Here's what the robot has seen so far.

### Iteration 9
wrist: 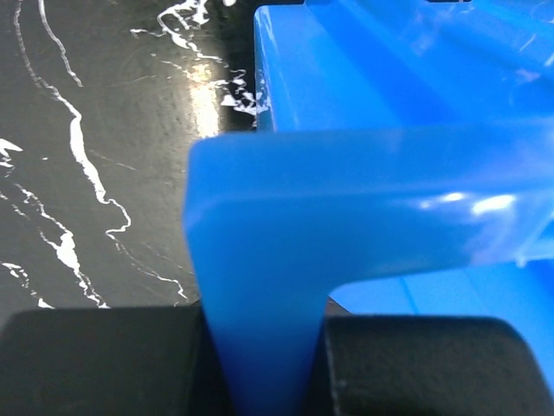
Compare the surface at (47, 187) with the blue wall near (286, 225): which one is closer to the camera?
blue wall near (286, 225)

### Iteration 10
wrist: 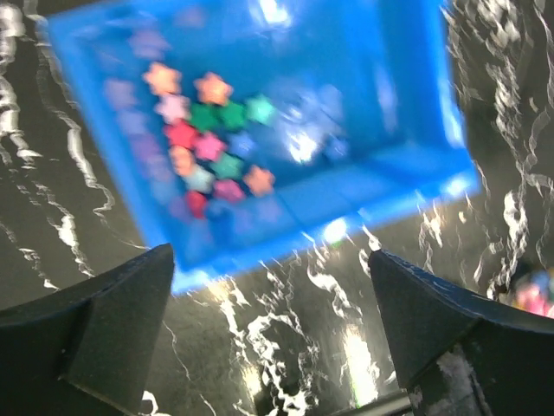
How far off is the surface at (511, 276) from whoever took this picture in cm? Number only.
38.2
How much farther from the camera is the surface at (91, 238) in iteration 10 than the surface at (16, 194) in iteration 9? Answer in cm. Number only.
11.0
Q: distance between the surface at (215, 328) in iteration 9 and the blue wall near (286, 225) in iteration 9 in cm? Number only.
2.3

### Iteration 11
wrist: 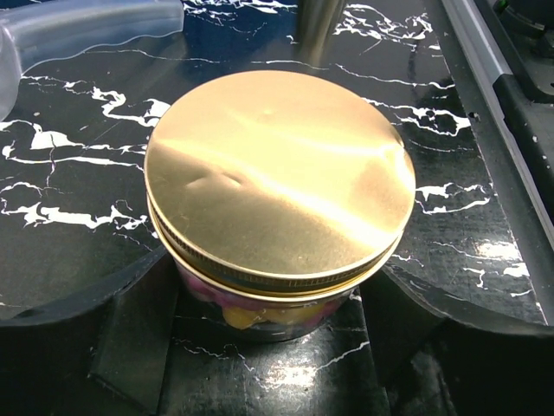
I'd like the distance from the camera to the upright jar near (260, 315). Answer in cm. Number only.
10.5
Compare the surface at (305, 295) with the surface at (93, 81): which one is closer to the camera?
surface at (305, 295)
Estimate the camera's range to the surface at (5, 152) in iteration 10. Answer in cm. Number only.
26.4
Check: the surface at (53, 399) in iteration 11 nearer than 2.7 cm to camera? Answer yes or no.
No
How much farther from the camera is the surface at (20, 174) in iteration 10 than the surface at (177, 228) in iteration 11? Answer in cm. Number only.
18.5
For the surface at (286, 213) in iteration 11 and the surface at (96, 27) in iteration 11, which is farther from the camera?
surface at (96, 27) in iteration 11
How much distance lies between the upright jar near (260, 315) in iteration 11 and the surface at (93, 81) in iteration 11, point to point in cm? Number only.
18.9
